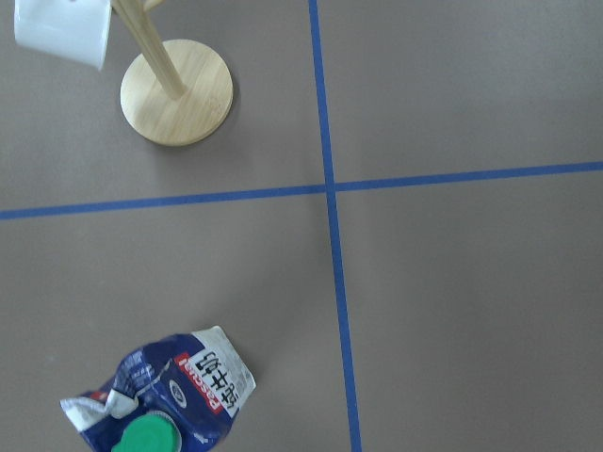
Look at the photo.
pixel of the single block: not found
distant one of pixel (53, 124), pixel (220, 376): pixel (53, 124)
